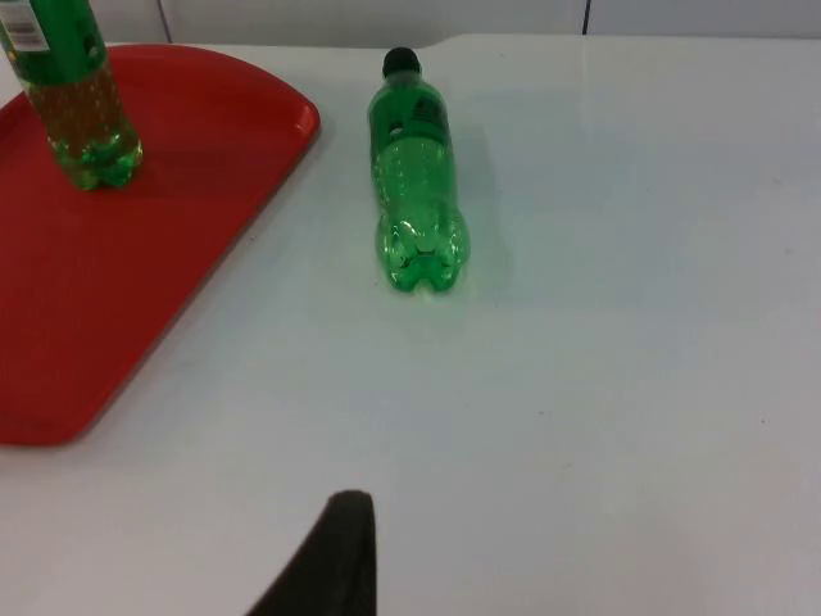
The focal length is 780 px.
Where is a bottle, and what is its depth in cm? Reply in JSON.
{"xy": [423, 244], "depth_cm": 47.8}
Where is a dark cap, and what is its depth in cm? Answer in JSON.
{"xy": [400, 58], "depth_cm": 62.2}
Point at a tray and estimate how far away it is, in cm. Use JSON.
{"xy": [100, 266], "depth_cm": 54.0}
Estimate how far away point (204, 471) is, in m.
0.43
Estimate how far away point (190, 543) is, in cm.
40.7
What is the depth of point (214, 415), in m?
0.46
